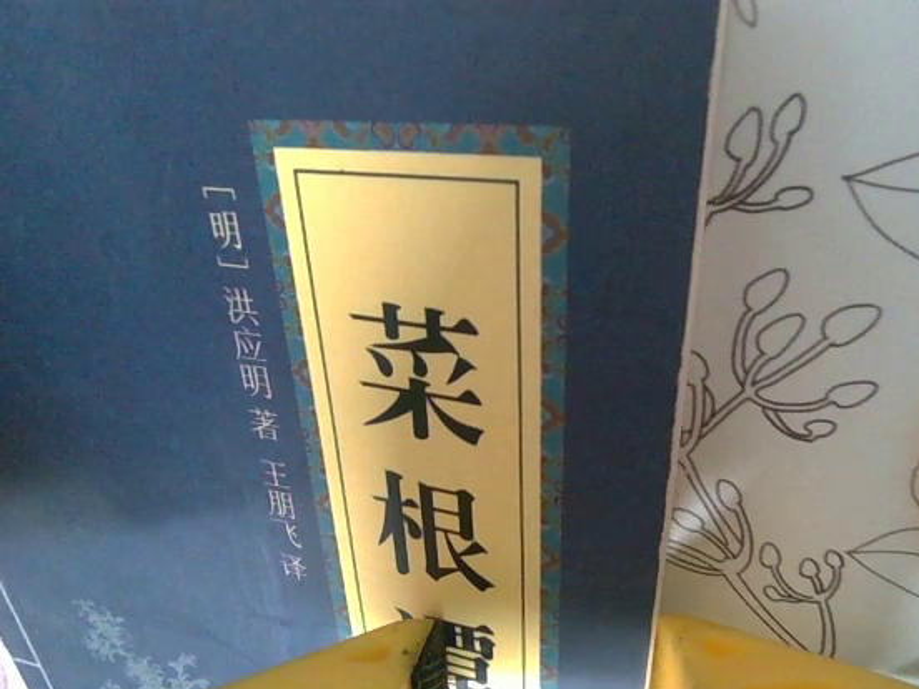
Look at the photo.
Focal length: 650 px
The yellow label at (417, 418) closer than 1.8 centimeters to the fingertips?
no
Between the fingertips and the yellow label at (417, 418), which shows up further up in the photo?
the yellow label at (417, 418)
